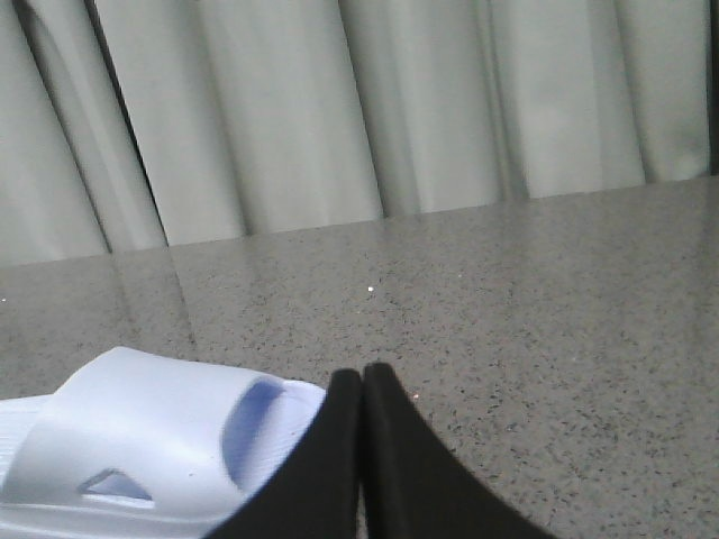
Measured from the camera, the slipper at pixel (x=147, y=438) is 23 centimetres away.
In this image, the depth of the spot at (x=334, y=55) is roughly 58 centimetres.
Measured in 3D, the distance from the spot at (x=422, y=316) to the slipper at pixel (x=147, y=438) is 21 centimetres.
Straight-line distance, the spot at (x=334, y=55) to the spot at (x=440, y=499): 57 centimetres.
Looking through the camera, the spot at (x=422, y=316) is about 39 centimetres away.
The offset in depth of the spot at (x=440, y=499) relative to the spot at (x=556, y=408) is -21 centimetres.
